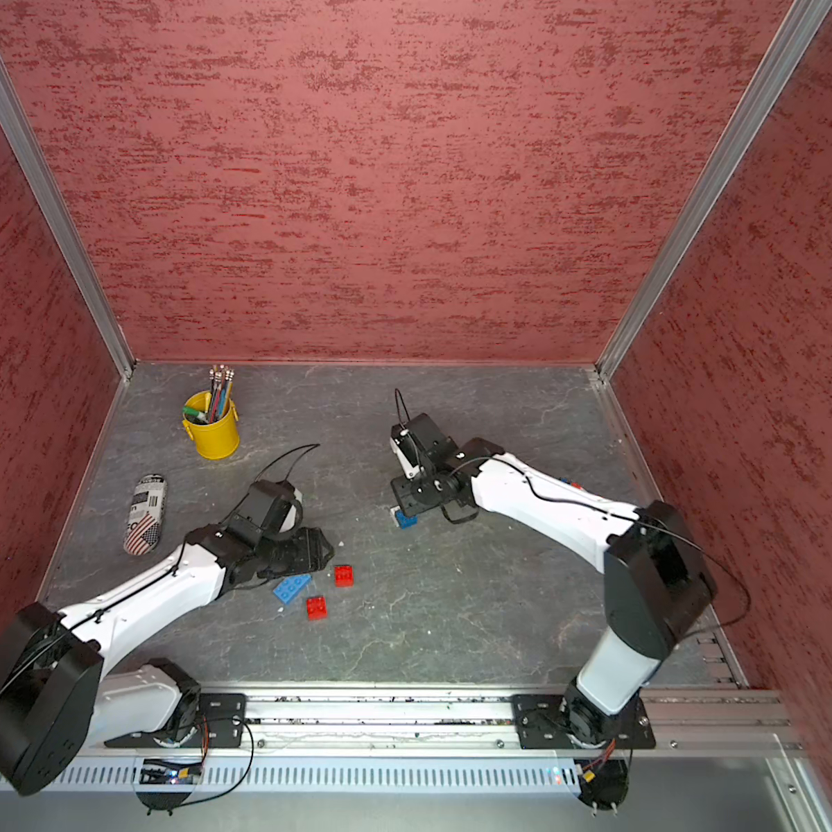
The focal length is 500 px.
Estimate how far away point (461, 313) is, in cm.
114.6
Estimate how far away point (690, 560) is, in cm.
48.5
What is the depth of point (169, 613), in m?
0.534
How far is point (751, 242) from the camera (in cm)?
83.4
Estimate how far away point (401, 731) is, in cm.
75.1
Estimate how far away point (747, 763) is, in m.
0.763
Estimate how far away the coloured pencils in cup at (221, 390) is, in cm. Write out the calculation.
Edge pixels: (221, 364), (221, 417)
True size ≈ 10.9 cm
Apparent size = 417 - 364 = 53 px
Depth = focal length · true size / apparent size = 500 · 10.9 / 53 = 102.8 cm
